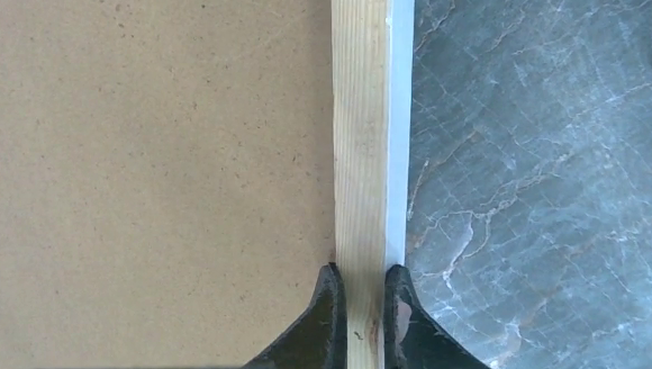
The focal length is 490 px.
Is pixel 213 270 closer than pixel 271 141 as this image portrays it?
No

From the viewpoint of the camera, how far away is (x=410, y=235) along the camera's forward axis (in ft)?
0.838

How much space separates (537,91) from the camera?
0.221 m

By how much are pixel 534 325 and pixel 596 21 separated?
0.520 feet

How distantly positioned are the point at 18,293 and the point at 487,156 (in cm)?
29.2

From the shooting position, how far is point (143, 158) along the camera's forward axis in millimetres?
256

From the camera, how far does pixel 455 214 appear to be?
0.809 ft

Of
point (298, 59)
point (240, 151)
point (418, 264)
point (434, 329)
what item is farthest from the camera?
point (418, 264)

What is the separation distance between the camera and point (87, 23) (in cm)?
24.0

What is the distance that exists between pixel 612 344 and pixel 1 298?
1.213ft

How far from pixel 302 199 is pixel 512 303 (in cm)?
12.8

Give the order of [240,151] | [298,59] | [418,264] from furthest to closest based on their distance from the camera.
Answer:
[418,264] > [240,151] > [298,59]

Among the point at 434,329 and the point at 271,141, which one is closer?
the point at 434,329

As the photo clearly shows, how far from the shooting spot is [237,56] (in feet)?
0.735

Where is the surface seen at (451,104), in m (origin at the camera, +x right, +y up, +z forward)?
(0.060, 0.038, 0.231)

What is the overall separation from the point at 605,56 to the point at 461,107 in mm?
67

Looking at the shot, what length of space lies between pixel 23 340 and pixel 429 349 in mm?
335

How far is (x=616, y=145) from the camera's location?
0.221 m

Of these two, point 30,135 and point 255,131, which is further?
point 30,135

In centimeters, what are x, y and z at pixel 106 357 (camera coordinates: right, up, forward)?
(-13.8, -10.9, 31.4)

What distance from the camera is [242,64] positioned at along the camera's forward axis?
224mm

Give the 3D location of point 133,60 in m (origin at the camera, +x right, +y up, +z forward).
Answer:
(-0.089, 0.057, 0.239)

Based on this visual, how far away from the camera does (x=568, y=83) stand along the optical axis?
0.217 m
